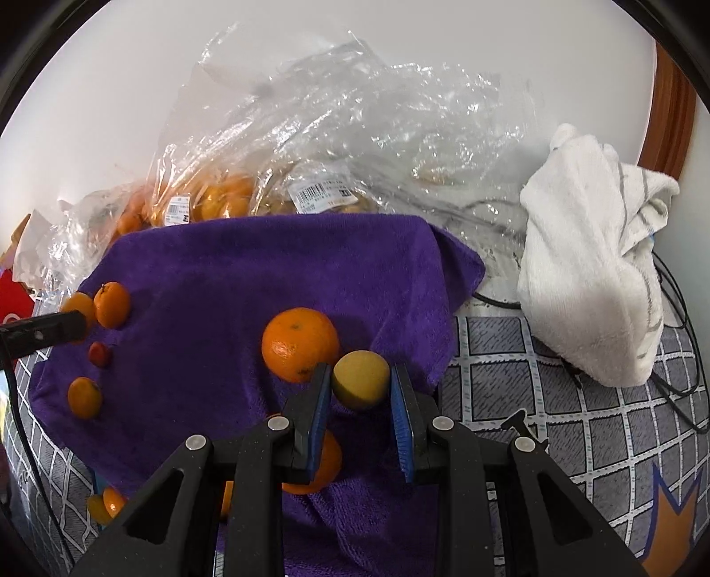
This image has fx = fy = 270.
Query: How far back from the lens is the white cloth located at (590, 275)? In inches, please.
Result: The white cloth located at (590, 275) sits about 4.3 inches away.
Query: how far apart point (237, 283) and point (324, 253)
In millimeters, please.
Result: ~72 millimeters
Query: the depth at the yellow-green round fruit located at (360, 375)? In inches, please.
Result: Estimated at 4.3 inches.
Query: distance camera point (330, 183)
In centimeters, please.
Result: Point (330, 183) sits about 21.6 centimeters away.
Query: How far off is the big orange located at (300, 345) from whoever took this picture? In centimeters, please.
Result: It's roughly 13.1 centimeters from the lens.
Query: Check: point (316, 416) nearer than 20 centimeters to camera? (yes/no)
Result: Yes
